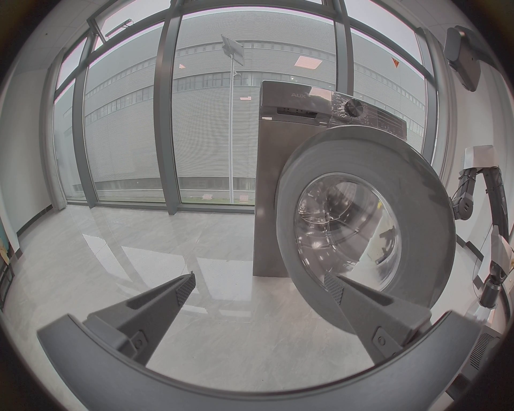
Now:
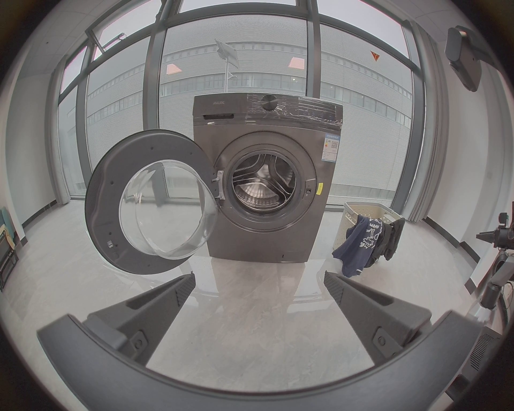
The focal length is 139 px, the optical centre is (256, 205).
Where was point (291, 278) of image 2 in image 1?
hidden
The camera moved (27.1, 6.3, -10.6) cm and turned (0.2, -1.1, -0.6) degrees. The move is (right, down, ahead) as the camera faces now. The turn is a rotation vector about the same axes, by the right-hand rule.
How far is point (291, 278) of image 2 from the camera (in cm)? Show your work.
Match in image 1: hidden, so can't triangulate
Estimated depth ~ 69.9 cm
